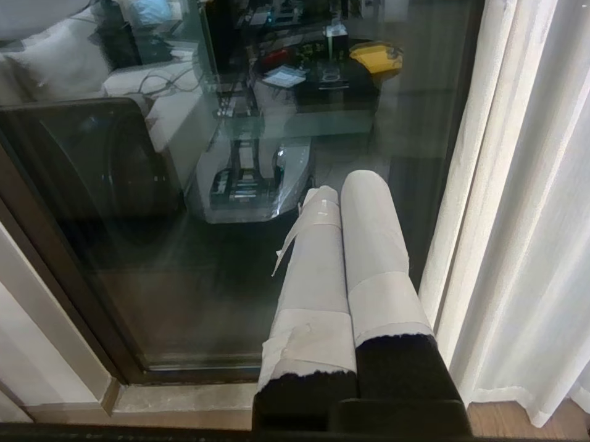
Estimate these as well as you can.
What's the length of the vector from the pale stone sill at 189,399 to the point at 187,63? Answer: 1.015 m
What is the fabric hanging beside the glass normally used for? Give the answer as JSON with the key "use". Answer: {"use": "covering a window or glass door for privacy and to control light"}
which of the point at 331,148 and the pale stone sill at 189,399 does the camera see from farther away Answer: the pale stone sill at 189,399
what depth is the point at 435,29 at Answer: 0.610 m
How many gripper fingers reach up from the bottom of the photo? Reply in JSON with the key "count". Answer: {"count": 2}
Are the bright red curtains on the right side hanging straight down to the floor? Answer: The curtains there are white, not red.
